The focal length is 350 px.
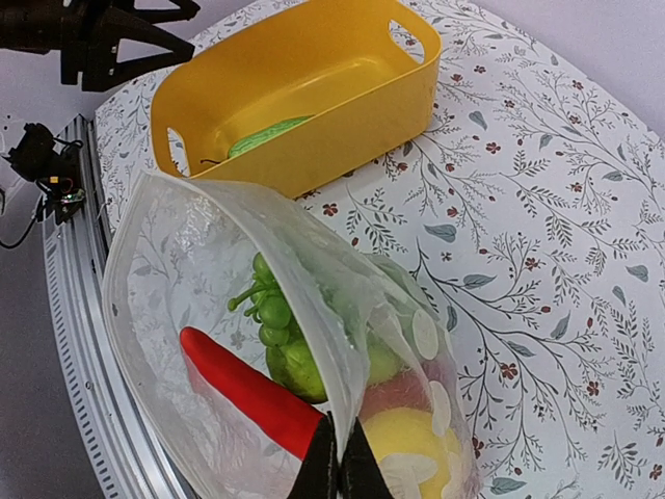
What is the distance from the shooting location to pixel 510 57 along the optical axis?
16.50 inches

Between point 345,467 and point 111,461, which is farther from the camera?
point 111,461

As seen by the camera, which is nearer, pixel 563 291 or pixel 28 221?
pixel 563 291

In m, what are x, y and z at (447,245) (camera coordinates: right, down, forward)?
(0.111, -0.001, 0.336)

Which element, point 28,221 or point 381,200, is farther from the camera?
point 28,221

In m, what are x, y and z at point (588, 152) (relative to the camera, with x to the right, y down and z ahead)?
(0.305, -0.113, 0.338)

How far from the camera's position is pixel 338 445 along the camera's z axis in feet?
0.241

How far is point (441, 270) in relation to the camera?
32.8 cm

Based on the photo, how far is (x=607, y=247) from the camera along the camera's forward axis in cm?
29.4

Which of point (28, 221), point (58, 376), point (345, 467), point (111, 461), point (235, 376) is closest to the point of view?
point (345, 467)

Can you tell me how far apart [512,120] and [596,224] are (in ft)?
0.528

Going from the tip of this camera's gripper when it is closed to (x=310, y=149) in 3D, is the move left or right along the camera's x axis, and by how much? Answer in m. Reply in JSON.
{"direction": "left", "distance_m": 0.023}

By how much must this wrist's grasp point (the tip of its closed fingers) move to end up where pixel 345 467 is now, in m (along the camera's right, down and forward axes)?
(0.001, -0.005, -0.027)

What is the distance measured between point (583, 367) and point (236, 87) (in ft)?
1.702

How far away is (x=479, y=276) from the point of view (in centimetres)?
31.8

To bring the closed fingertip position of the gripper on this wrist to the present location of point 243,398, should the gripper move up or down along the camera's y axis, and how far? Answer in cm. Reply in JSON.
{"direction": "down", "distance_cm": 2.2}

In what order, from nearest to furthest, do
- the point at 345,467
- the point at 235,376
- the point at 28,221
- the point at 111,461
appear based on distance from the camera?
1. the point at 345,467
2. the point at 235,376
3. the point at 111,461
4. the point at 28,221

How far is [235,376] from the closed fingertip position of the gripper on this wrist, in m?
0.088

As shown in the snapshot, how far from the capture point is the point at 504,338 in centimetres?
29.0

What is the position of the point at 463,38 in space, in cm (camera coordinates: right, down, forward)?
(19.8, -31.6, 45.1)

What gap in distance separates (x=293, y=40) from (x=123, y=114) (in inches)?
15.32

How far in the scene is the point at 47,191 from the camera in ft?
1.646

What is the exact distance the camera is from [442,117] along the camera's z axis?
1.308 feet

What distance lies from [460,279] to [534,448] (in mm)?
176

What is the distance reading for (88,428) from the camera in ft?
1.104

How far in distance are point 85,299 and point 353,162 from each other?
0.409m

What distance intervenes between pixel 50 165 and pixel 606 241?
0.811m
